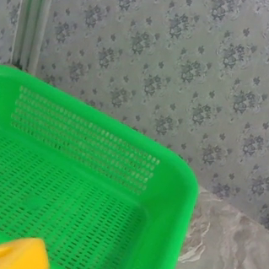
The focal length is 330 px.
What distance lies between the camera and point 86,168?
1.741ft

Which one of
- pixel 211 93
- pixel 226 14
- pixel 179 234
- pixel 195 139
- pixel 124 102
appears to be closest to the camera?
pixel 179 234

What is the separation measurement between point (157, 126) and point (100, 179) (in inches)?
8.71

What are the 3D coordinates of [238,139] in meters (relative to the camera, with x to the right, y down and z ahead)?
(0.201, 0.010, 0.627)

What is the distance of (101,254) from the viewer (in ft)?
1.398

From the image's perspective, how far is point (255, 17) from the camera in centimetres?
53.7

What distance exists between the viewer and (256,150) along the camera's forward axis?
2.025 ft

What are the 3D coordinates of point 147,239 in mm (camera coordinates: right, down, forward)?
(17, 140, 440)

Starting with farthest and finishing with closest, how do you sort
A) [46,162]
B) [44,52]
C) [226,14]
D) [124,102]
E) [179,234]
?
[44,52] > [124,102] > [226,14] > [46,162] > [179,234]

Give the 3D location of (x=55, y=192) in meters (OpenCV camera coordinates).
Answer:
(-0.111, 0.082, 0.480)

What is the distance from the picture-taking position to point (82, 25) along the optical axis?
69.7 centimetres

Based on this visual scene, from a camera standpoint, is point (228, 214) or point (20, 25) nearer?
point (228, 214)

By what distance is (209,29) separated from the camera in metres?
0.580

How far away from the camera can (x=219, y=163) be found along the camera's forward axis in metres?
0.663

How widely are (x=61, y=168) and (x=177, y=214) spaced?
0.689ft

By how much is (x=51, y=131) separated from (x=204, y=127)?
295 mm

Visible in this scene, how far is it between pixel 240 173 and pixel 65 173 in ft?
1.131

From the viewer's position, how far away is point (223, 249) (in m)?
0.510

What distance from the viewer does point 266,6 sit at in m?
0.523

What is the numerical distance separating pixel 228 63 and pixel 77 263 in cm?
41.2

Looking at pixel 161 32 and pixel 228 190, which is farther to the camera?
pixel 228 190

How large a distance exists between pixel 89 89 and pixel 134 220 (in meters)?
0.359

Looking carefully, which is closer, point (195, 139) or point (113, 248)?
point (113, 248)
